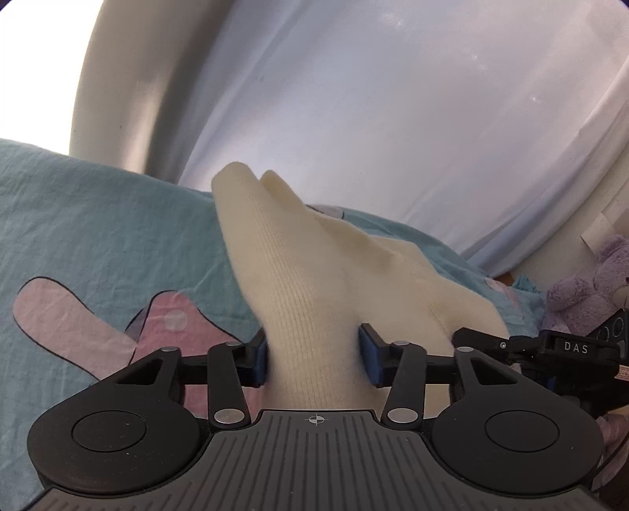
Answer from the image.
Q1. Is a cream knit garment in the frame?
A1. Yes

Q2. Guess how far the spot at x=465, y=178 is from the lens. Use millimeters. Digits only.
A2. 413

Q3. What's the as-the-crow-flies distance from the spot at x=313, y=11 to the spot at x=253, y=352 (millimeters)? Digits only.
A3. 273

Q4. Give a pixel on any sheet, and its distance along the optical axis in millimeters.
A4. x=98, y=220, 153 mm

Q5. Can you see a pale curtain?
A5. Yes

